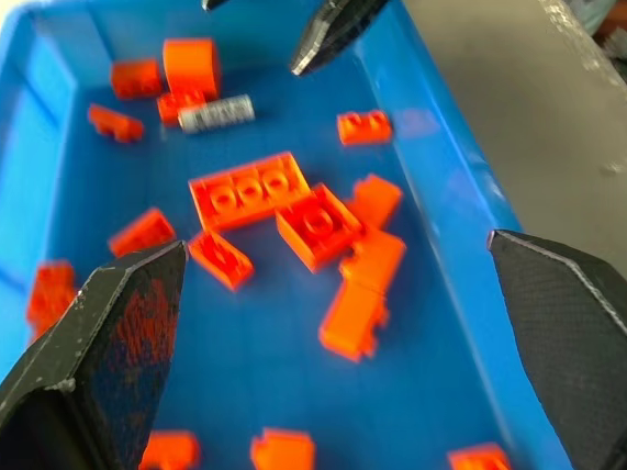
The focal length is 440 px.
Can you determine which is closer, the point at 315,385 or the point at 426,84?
the point at 315,385

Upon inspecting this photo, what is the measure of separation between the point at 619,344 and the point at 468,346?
148mm

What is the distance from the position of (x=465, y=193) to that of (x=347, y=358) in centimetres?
9.0

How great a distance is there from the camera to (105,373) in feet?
0.199

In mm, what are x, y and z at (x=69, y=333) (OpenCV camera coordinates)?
(-35, 14, 60)

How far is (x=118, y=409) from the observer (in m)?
0.064

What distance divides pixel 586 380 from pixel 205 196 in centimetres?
19.7

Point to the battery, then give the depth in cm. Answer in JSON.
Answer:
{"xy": [216, 113], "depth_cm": 26.5}

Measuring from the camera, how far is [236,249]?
22.6 centimetres

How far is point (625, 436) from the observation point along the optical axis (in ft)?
0.203

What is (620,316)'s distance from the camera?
6.3cm

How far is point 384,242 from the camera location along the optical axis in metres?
0.213

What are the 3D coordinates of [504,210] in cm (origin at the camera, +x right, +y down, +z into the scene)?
(7.7, -1.0, 17.8)

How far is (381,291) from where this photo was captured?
20.0cm

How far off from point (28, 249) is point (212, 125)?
0.125m

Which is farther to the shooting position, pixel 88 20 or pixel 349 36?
pixel 88 20

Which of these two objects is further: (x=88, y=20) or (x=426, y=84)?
(x=88, y=20)

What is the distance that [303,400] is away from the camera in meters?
0.186
